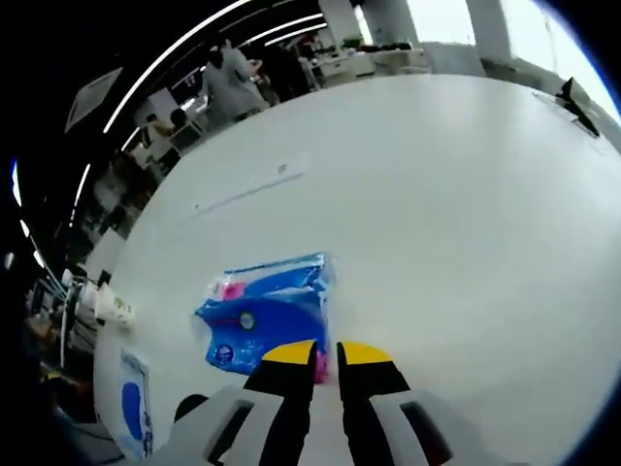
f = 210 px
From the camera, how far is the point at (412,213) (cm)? The camera is separated from the point at (412,213) by 19 centimeters.
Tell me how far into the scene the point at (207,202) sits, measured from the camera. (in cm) From where the picture was taken, the point at (207,202) is about 36 centimeters away.
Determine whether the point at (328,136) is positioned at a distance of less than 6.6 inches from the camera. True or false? false
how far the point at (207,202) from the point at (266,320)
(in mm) Measured in 3D, the distance from the point at (207,202) to the point at (266,320) is 308 millimeters.
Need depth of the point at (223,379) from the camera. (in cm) The point at (223,379) is at a depth of 15 centimeters.
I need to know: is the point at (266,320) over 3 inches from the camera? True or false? true
